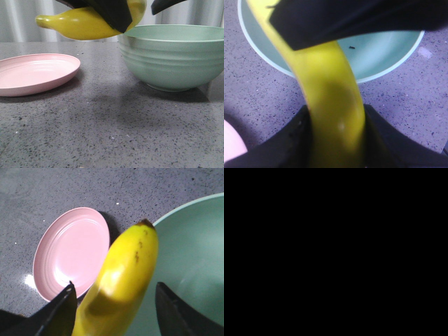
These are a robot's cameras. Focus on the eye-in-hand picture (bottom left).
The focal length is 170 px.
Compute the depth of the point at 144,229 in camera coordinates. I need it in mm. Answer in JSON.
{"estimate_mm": 114}
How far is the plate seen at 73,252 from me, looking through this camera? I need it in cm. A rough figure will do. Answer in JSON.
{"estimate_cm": 36}
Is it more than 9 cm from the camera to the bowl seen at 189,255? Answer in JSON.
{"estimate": true}
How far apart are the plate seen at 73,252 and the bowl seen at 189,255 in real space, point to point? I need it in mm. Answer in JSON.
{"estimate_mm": 231}
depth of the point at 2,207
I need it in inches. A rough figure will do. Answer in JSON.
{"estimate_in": 26}
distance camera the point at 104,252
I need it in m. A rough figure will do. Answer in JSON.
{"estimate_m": 0.32}
